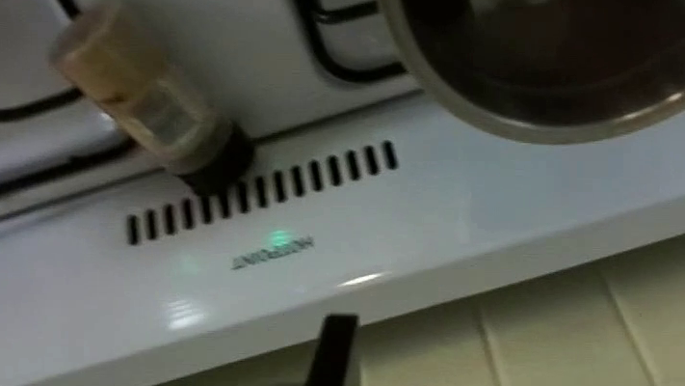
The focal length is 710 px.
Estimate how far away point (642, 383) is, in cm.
39.9
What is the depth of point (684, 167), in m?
0.380
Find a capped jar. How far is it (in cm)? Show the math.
Position in the image: (157, 92)
Opposite edges: (125, 132), (183, 69)
Apparent span = sqrt((183 - 125)^2 + (132 - 69)^2) = 86 px
Real span ≈ 4.2 cm
Depth = focal length * real span / apparent span = 710 * 4.2 / 86 = 34.7 cm
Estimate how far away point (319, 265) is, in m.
0.380
